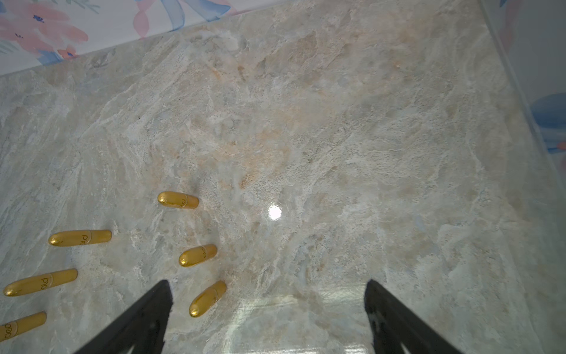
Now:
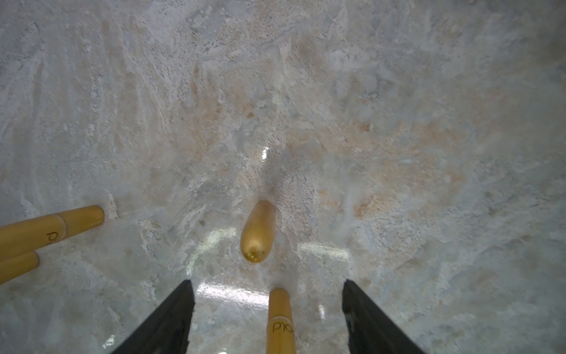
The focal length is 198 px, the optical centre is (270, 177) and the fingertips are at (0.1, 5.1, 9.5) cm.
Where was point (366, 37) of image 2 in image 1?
[223, 106]
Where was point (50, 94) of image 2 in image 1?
[85, 180]
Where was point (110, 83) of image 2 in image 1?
[112, 165]
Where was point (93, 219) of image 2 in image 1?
[105, 236]
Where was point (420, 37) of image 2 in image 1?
[246, 97]
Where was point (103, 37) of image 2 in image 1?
[108, 147]
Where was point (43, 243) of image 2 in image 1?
[79, 241]
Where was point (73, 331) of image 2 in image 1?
[96, 316]
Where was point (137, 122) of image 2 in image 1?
[125, 179]
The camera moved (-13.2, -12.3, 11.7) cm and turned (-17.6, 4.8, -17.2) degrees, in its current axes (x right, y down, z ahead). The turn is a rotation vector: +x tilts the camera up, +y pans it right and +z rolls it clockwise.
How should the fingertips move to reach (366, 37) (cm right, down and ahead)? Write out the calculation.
Same point in image 1: (223, 106)
Lens distortion: small
Corrected for the turn = (223, 106) rotated by (17.6, -4.8, 17.2) degrees = (233, 7)
Disparity in x = 233 − 366 = -133 px
Pixels from centre = 233 − 270 = -37 px
Depth = (focal length × move right − pixels from centre × move ahead) / disparity = (198 × (-13.2) − (-37) × 11.7) / (-133) = (-2613.6 − (-432.9)) / (-133) = -2180.7 / (-133) = 16.4 cm
Right of the camera ≈ 8.0 cm
Down from the camera ≈ -10.8 cm
Offset = (right, down, depth) − fingertips = (8.0, -10.8, 16.4) − (0.1, 5.1, 9.5) = (7.9, -15.9, 6.9) cm
Would the fingertips close on that exact spot? no
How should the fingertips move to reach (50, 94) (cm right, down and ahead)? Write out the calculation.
Same point in image 1: (85, 180)
Lens distortion: small, but non-square pixels can throw off triangulation
Estimated depth ≈ 16.9 cm
Right of the camera ≈ -18.8 cm
Down from the camera ≈ -6.6 cm
Offset = (right, down, depth) − fingertips = (-18.8, -6.6, 16.9) − (0.1, 5.1, 9.5) = (-18.9, -11.7, 7.4) cm
Would the fingertips close on that exact spot? no
